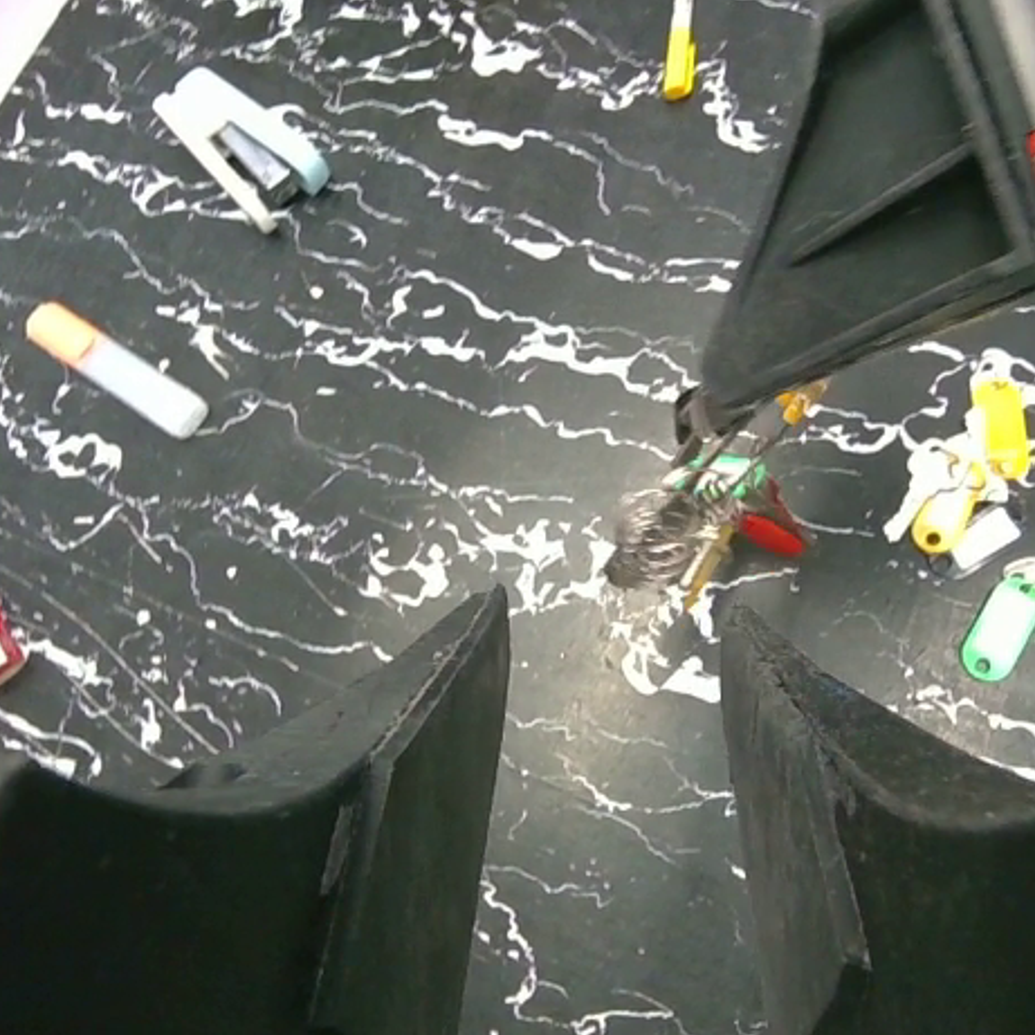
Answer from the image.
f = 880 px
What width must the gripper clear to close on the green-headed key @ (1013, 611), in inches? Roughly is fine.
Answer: Looks like 1 in.
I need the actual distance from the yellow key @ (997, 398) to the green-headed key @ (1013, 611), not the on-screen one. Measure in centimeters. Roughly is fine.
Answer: They're about 10 cm apart.
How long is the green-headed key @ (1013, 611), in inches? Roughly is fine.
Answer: Maybe 2 in.
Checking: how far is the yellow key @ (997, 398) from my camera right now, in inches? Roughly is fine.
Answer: Depth: 16 in.
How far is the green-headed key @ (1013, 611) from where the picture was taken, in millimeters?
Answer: Estimated at 383 mm.
